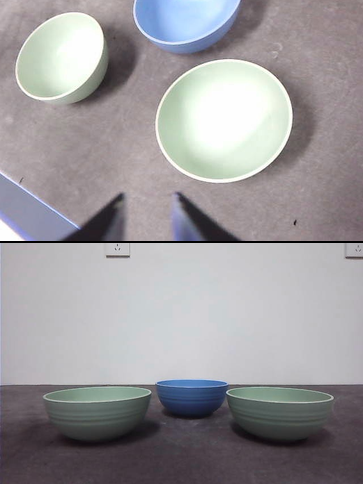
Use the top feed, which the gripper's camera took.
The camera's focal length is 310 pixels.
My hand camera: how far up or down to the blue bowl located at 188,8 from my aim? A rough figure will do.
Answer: That's 8 centimeters up, gripper frame.
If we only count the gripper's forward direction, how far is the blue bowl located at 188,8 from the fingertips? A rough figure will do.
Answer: That'd be 36 centimeters.
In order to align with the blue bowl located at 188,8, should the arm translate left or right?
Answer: From what I can see, right.
